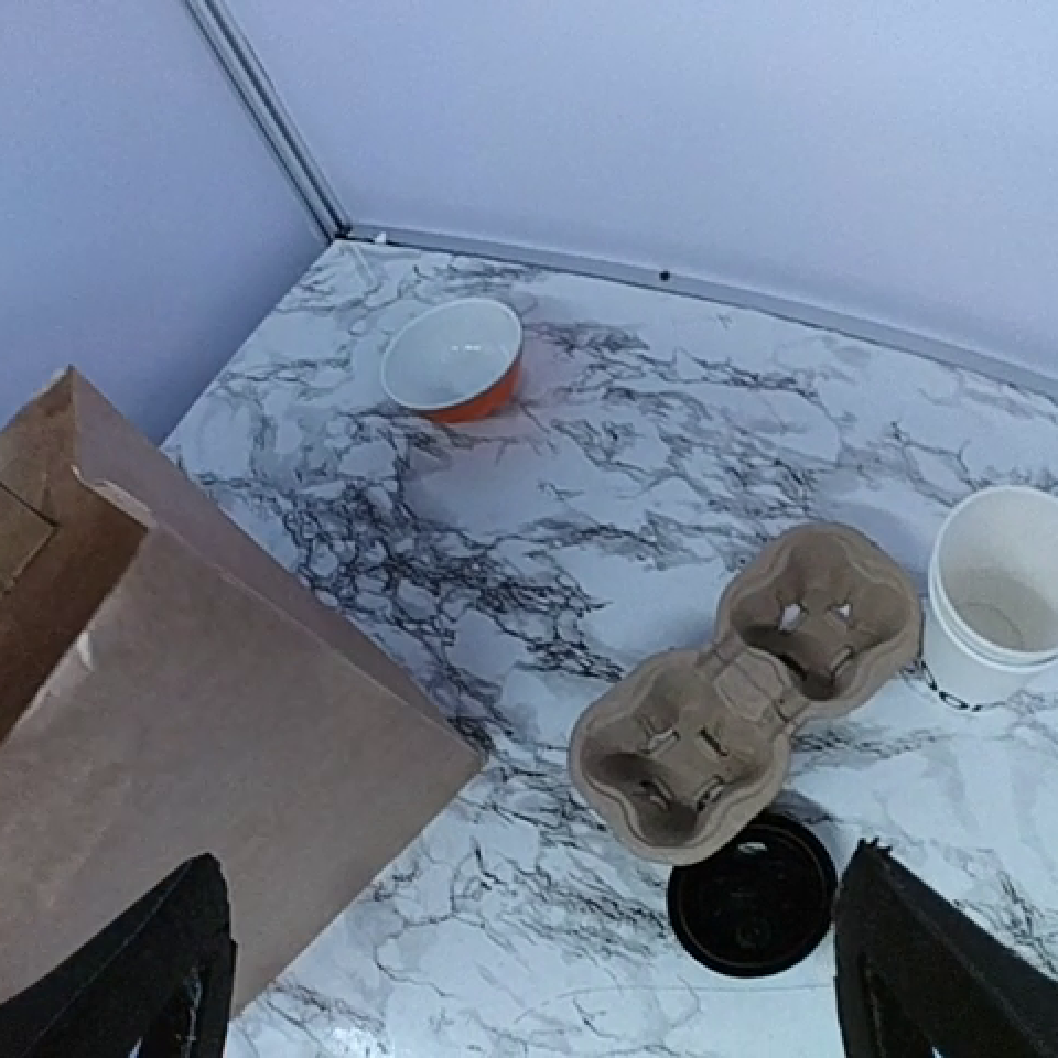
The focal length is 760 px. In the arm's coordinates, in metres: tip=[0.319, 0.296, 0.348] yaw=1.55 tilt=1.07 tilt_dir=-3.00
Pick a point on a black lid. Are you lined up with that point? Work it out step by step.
Black lid: at (748, 909)
Spot straight below the gripper: (702, 947)
Offset right in the image ≈ 0.025 m
Offset up in the image ≈ 0.020 m
Image right, in the arm's axes = (cos(yaw), sin(yaw)) = (cos(1.55), sin(1.55)) = (0.021, 1.000)
Image up, in the arm's axes = (-sin(yaw), cos(yaw)) = (-1.000, 0.021)
Move = offset right × image right + offset up × image up = 0.025 × (0.021, 1.000) + 0.020 × (-1.000, 0.021) = (-0.019, 0.025) m
New position = tip + move = (0.319, 0.296) + (-0.019, 0.025) = (0.300, 0.321) m
Distance to move = √((-0.019)² + 0.025²) = 0.031 m
Lined up (within 0.02 m)? 0.031 ≥ 0.02, so no
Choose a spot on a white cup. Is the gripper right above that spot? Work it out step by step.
White cup: at (1017, 578)
Spot straight below the gripper: (702, 947)
Offset right in the image ≈ 0.184 m
Offset up in the image ≈ 0.149 m
Image right, in the arm's axes = (cos(yaw), sin(yaw)) = (cos(1.55), sin(1.55)) = (0.021, 1.000)
Image up, in the arm's axes = (-sin(yaw), cos(yaw)) = (-1.000, 0.021)
Move = offset right × image right + offset up × image up = 0.184 × (0.021, 1.000) + 0.149 × (-1.000, 0.021) = (-0.145, 0.187) m
New position = tip + move = (0.319, 0.296) + (-0.145, 0.187) = (0.174, 0.483) m
Distance to move = √((-0.145)² + 0.187²) = 0.237 m
Lined up (within 0.02 m)? 0.237 ≥ 0.02, so no
